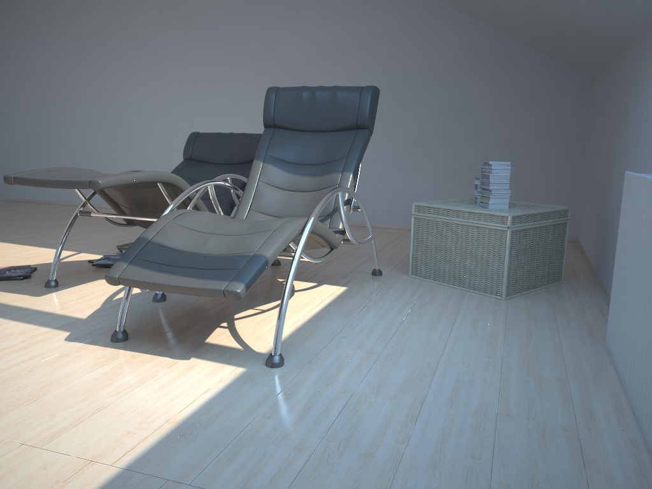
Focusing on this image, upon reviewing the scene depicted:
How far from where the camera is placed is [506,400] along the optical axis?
2020 mm

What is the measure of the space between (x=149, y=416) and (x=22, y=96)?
6.89 m

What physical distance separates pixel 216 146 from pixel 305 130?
1.15m

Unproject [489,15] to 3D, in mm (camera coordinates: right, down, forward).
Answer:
(1402, -1957, 4828)

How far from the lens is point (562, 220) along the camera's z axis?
12.0ft

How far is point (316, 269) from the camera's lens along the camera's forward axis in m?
4.04

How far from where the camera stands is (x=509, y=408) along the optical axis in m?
1.96

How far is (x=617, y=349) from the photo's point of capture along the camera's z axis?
233 cm

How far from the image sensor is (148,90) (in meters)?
6.70

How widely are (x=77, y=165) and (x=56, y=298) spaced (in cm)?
459

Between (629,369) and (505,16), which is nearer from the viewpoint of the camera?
(629,369)

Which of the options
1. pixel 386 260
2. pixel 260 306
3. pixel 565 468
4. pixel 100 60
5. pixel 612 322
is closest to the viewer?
pixel 565 468

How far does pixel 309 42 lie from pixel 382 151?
1386mm

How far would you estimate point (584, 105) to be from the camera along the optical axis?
5.22 metres

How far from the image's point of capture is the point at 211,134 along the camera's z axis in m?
4.58

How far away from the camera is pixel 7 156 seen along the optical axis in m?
7.57

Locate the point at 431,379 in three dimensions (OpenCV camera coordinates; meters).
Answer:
(0.41, 0.52, 2.19)

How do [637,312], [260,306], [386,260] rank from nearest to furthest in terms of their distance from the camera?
[637,312] < [260,306] < [386,260]

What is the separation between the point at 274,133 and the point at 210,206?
0.74 m

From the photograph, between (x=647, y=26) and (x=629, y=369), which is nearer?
(x=629, y=369)

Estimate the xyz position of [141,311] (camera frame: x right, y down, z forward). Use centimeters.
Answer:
(-97, 35, 297)

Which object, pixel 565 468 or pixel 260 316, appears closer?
pixel 565 468

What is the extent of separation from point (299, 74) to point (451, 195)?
6.79ft
